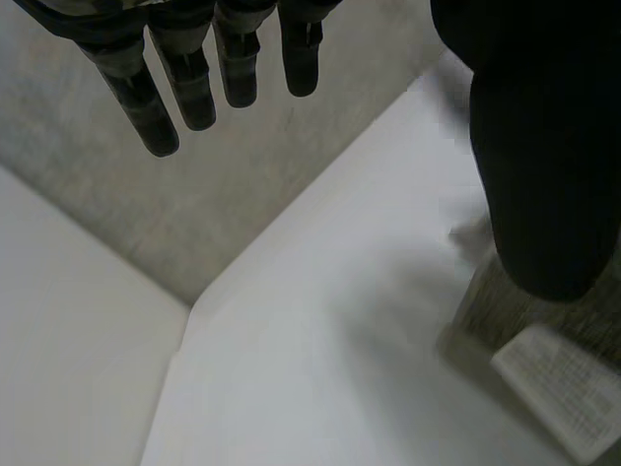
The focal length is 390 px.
Please report the distance between the lens and the spot at pixel x=255, y=274. (Unit: centimeters) Number only.
52.5
What distance separates the spot at pixel x=120, y=110 from the spot at pixel x=255, y=274, in centimeters? Number only.
32.8
how far is it the spot at pixel x=134, y=159 to the spot at pixel x=163, y=363
(Unit: centimeters) Number only.
31.6
How far away does the spot at pixel x=192, y=352 sit from the point where this was shot, in centimeters? Number only.
49.4
Please compare the spot at pixel x=163, y=363 and the spot at pixel x=182, y=308 and say which is nearer to the camera.
spot at pixel x=163, y=363
